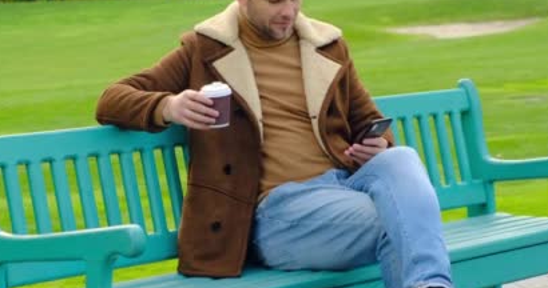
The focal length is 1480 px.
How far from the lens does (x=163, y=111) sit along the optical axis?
192 inches

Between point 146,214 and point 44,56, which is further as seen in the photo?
point 44,56

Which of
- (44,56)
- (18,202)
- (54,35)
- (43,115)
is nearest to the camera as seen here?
(18,202)

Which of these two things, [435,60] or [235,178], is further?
[435,60]

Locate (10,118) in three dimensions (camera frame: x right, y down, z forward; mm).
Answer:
(-3179, -314, 17877)

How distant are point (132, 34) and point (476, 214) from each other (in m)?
36.0

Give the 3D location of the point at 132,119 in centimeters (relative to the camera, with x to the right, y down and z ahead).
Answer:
(-47, -8, 499)

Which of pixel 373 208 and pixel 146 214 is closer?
pixel 373 208

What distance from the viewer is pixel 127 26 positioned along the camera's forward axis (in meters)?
45.7

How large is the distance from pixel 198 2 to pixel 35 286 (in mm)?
49378

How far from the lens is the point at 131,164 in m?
5.21

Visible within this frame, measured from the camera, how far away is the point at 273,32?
202 inches

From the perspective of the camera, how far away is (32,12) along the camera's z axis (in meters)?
53.0

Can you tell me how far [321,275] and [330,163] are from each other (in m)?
0.52

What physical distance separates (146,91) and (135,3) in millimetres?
51802

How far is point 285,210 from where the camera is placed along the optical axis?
5.01 meters

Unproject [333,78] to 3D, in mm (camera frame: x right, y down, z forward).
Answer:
(211, -235, 5254)

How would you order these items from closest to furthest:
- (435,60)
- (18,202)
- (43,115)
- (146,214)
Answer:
(18,202) < (146,214) < (43,115) < (435,60)

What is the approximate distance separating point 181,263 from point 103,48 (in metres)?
32.3

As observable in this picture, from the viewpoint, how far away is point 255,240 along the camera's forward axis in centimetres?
507

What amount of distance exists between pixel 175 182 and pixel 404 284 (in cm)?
110

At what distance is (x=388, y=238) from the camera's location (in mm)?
4725

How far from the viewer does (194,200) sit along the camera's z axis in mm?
5021
